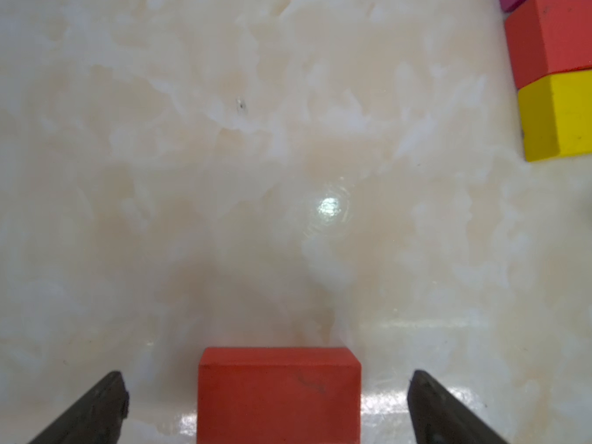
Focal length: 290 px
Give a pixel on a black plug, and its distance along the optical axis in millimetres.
no black plug in view
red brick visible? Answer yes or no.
yes
